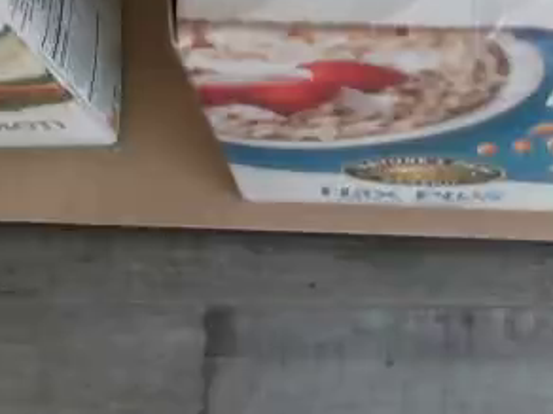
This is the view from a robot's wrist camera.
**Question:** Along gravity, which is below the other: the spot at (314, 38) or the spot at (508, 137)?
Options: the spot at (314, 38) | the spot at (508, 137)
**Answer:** the spot at (508, 137)

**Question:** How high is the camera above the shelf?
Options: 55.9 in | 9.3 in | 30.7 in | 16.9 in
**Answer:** 16.9 in

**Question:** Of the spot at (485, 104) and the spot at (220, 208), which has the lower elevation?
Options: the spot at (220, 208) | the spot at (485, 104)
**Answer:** the spot at (220, 208)

